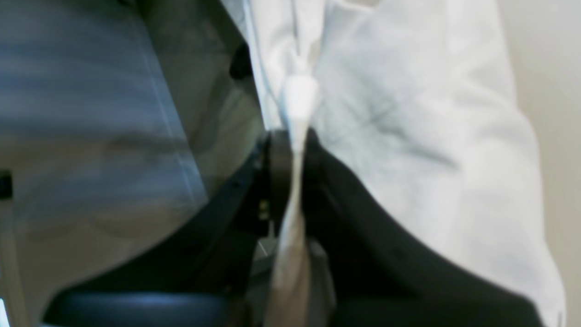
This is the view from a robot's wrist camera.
I need the actual distance from the spot at (211,106) to the spot at (216,72), not the on-screen one. Measure in m. Round it.
~0.2 meters

Depth reading at the spot at (218,132)? Measure in m. Round it.
~1.4 meters

How far from the camera would you say the spot at (206,120) is? Measure in m. Round it.
~1.4 meters

How far away from the viewer does the spot at (207,30) sit? Measure in m. Round it.
~1.5 meters

